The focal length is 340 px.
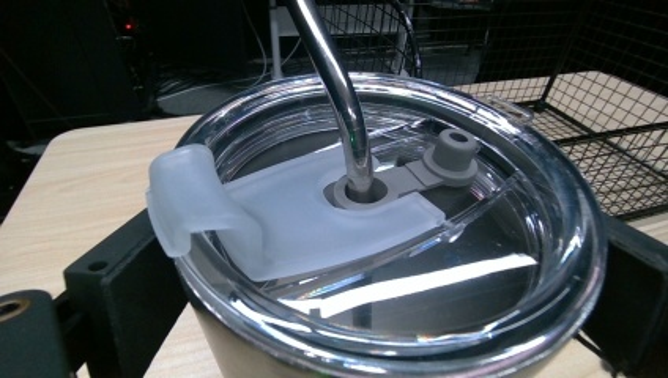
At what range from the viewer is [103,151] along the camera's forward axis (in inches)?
13.59

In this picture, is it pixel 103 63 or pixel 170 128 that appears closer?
pixel 170 128

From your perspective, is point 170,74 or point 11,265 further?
point 170,74

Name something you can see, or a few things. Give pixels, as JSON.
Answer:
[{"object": "bent metal straw", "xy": [334, 87]}, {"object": "little grey rubber plug", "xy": [451, 150]}]

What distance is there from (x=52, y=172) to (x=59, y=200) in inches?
1.90

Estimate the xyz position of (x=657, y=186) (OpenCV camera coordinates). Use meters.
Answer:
(0.315, -0.003, 0.331)

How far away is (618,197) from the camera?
0.32m

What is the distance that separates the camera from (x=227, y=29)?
1680 mm

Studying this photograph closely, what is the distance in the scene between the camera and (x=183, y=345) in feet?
0.66

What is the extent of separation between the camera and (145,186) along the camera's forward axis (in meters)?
0.31

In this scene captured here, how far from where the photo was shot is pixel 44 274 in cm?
23.3

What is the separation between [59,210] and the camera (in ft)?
0.92

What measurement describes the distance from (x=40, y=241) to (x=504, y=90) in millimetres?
565

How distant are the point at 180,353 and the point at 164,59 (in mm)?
2153

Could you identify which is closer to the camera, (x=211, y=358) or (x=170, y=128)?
(x=211, y=358)

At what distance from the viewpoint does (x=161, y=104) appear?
5.887ft

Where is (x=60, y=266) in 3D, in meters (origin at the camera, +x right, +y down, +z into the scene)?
(-0.192, 0.054, 0.238)

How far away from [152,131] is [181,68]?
191.9 centimetres
